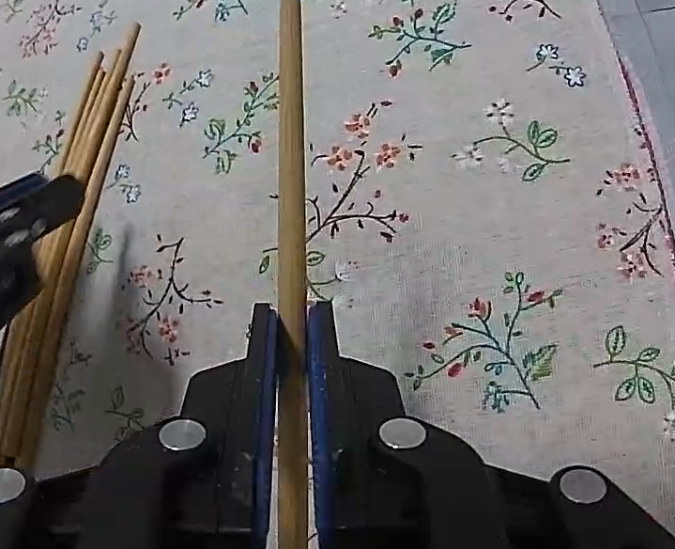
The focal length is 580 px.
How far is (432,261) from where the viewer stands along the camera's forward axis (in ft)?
0.66

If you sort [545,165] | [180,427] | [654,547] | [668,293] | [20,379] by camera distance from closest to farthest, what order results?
[654,547]
[180,427]
[668,293]
[545,165]
[20,379]

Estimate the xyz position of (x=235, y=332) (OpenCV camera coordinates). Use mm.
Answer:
(-40, 23, 224)

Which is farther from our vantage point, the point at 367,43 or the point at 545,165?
the point at 367,43

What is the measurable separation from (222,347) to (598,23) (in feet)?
0.63

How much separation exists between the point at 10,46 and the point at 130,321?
0.22 metres

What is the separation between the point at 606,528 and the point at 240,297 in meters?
0.18

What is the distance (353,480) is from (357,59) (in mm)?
189

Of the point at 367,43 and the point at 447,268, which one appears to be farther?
the point at 367,43

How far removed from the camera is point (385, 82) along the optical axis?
221 millimetres

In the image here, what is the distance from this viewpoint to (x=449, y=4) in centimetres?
21.5

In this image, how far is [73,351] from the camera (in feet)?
0.83

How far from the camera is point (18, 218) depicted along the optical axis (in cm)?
16.1

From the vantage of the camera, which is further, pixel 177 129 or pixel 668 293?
pixel 177 129

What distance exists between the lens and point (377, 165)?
0.21 m

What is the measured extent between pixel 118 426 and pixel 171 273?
0.239ft

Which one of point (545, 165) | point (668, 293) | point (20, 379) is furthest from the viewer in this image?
point (20, 379)

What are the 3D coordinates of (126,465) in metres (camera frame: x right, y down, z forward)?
(-0.028, 0.027, 0.074)

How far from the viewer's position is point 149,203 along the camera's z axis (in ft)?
0.83

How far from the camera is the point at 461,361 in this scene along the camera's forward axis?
0.624ft

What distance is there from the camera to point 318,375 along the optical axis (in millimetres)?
100

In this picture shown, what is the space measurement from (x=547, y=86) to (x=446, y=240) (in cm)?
6.8

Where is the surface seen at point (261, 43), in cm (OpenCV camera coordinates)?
(-3.4, -10.4, 24.6)
